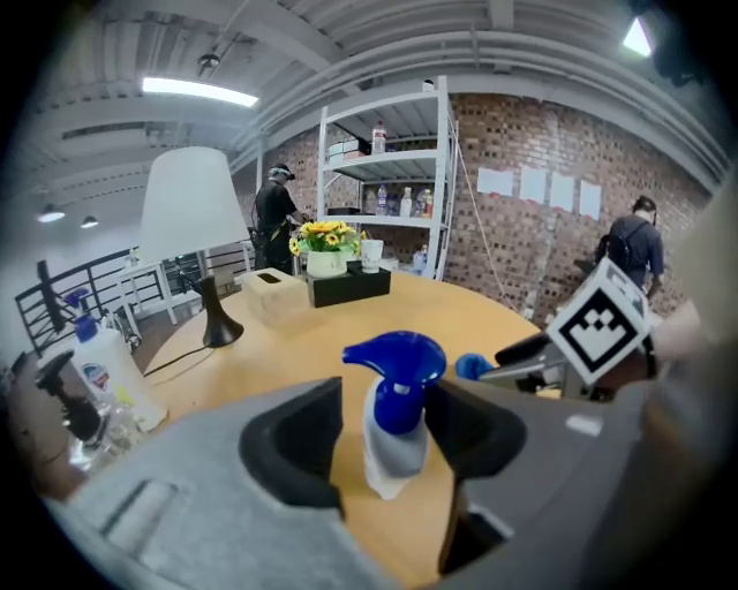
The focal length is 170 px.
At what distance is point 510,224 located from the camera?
46.09 inches

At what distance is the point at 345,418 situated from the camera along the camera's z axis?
0.625 feet

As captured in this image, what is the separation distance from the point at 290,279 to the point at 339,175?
4.471 ft

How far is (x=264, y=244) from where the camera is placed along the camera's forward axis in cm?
148.2

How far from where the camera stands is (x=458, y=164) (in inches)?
47.58

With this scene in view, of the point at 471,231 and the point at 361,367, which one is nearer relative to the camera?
the point at 361,367

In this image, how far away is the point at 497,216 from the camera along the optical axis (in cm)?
120.2

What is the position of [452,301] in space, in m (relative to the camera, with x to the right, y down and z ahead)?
(0.254, 0.029, 0.555)

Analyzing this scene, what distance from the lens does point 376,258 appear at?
1.739ft

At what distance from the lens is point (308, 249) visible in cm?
48.6

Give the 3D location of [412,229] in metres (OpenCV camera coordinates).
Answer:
(0.338, -0.604, 1.591)

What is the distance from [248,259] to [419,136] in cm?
275.4

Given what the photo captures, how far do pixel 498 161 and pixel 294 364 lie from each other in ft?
5.998

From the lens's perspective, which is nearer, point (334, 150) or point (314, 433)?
point (314, 433)

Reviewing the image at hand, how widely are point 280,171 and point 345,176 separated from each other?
2.294 ft

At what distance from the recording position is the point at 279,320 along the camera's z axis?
0.369 meters

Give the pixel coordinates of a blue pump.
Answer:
(394,396)

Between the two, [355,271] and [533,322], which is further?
[533,322]
